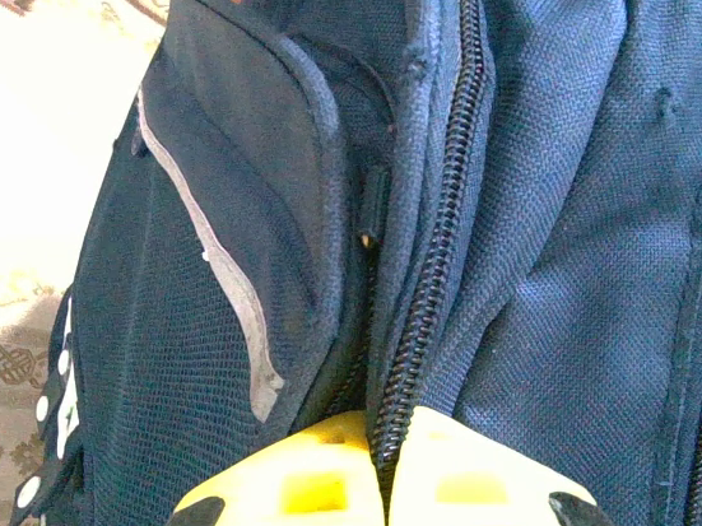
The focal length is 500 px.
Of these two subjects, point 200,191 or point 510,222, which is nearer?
point 510,222

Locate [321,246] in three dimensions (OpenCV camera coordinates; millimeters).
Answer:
(-5, -3, 88)

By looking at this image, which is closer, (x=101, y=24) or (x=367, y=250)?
(x=367, y=250)

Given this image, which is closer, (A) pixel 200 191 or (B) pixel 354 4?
(B) pixel 354 4

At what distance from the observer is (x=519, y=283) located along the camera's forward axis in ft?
0.32

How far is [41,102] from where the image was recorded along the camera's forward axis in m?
0.48

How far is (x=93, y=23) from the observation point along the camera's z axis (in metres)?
0.52

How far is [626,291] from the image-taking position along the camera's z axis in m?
0.10

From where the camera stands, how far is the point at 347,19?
10.9 cm

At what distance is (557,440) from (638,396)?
0.064 feet

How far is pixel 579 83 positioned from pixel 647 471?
8.1 centimetres

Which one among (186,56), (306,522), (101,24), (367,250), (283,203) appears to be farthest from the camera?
(101,24)

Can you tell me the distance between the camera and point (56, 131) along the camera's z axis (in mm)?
485

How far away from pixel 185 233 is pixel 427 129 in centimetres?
8.8

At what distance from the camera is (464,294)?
3.43 inches

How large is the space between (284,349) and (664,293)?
82 mm

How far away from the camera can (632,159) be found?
0.10 meters

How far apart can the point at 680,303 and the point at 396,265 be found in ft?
0.23

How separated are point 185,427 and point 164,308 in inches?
1.47

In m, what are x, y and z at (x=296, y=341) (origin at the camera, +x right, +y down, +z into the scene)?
(-0.010, 0.014, 0.092)

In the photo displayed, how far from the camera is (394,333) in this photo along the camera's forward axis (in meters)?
0.08

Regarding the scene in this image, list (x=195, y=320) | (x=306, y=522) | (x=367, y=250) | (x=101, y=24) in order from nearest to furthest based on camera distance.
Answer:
(x=306, y=522)
(x=367, y=250)
(x=195, y=320)
(x=101, y=24)

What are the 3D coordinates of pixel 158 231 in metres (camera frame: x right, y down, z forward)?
(-0.061, -0.010, 0.162)
